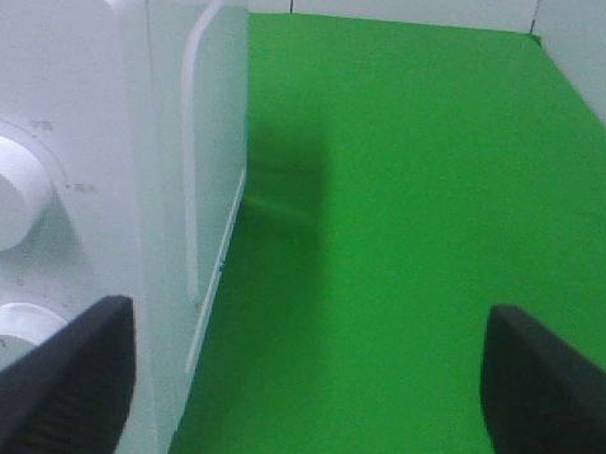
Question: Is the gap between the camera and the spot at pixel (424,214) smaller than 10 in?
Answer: No.

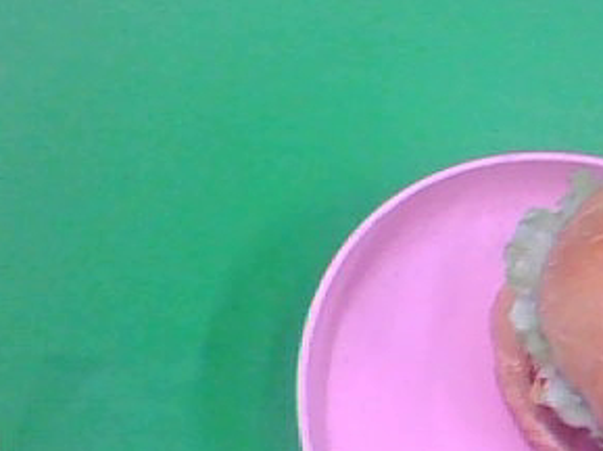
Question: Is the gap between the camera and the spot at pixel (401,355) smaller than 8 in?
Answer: No.

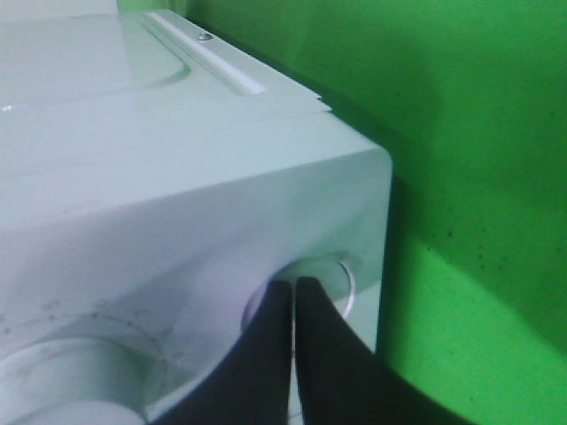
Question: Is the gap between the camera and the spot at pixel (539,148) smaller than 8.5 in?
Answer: Yes.

